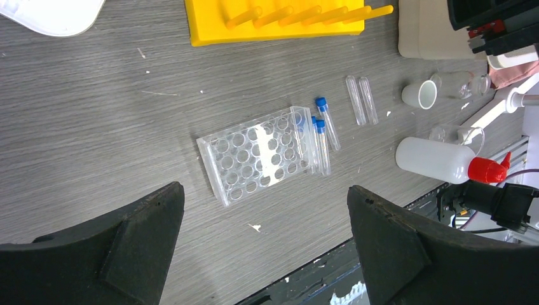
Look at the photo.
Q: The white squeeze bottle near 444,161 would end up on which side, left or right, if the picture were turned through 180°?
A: left
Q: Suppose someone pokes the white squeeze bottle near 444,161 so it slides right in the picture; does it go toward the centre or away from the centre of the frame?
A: away from the centre
